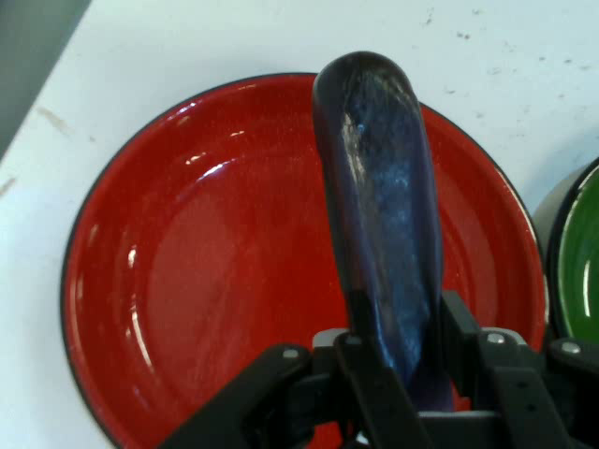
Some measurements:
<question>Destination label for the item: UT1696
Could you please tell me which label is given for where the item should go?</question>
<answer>UT1696</answer>
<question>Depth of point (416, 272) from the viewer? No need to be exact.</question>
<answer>7 inches</answer>
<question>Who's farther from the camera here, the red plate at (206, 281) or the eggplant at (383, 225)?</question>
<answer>The red plate</answer>
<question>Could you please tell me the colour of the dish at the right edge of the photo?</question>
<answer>The dish at the right edge is green with a dark rim.</answer>
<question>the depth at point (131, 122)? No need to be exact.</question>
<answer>14 inches</answer>
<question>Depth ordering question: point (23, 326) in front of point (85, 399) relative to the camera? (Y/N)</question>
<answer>N</answer>
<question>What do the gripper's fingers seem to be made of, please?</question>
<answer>Black plastic or metal</answer>
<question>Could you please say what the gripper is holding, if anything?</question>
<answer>The gripper is holding a dark purple eggplant.</answer>
